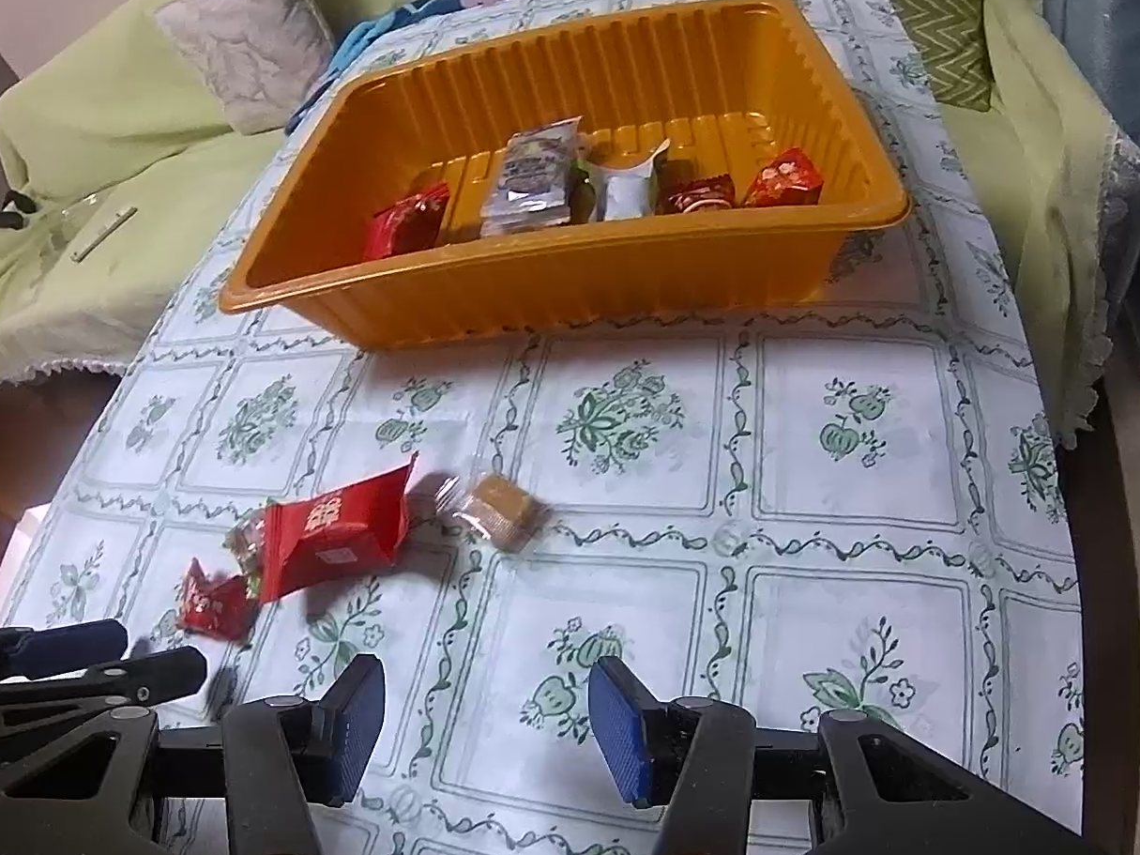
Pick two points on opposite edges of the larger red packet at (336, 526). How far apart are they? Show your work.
Actual size ≈ 3.2 cm
Opposite edges: (325, 492), (352, 574)
Size in pixels = √((352 - 325)² + (574 - 492)²) = 86 px
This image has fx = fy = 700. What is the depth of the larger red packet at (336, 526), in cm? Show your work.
Depth = focal length × actual size / size in pixels = 700 × 3.2 / 86 = 26.0 cm
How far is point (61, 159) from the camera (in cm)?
174.9
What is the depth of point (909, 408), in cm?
21.8
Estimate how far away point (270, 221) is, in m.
0.303
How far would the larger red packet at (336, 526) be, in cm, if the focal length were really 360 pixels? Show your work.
Depth = focal length × actual size / size in pixels = 360 × 3.2 / 86 = 13.4 cm
